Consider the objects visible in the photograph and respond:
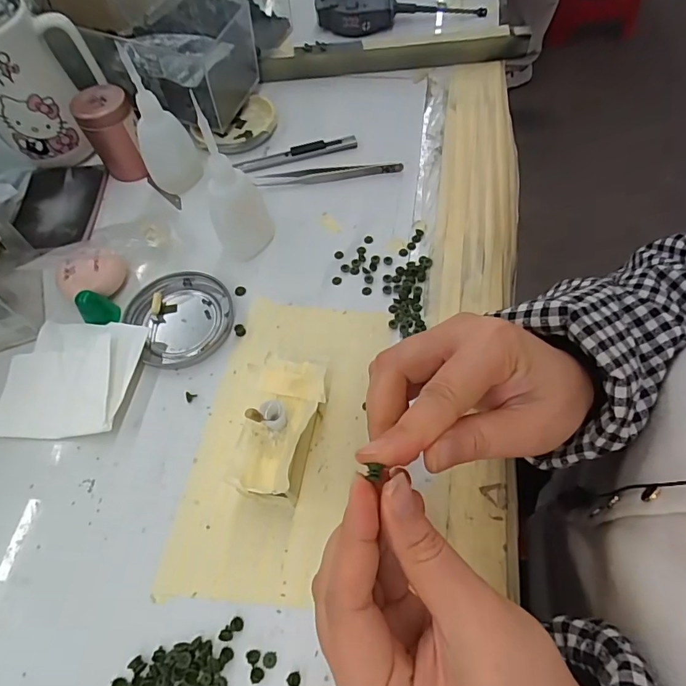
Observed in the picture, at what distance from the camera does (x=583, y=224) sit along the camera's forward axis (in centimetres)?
156.2

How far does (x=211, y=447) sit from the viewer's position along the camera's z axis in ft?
0.981

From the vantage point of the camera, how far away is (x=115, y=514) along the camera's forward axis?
11.14 inches

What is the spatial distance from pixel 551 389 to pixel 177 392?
0.238m

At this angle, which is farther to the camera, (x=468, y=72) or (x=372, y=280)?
(x=468, y=72)

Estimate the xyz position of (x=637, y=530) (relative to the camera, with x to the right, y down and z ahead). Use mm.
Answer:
(147, 94, 220)

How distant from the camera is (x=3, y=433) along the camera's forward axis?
0.310m

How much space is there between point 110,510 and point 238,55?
16.69 inches

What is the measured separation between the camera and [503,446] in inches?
7.54

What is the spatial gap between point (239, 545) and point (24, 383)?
191 millimetres

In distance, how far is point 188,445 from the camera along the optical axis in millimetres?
300

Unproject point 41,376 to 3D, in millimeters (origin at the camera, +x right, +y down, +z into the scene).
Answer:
(-208, 24, 325)

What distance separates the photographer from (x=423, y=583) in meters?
0.160

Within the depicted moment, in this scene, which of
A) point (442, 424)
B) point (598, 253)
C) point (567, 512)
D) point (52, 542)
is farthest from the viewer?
point (598, 253)

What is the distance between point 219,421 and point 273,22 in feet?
1.548

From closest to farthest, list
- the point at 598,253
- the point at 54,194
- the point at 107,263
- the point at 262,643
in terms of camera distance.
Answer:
the point at 262,643, the point at 107,263, the point at 54,194, the point at 598,253

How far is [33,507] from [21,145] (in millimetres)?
313

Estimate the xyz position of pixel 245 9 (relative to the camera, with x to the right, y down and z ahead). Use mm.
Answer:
(-88, -304, 425)

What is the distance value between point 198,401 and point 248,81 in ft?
1.110

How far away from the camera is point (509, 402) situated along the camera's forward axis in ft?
0.672

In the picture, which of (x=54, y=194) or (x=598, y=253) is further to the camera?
(x=598, y=253)

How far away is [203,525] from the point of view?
0.275m

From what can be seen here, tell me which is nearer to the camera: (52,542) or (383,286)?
(52,542)
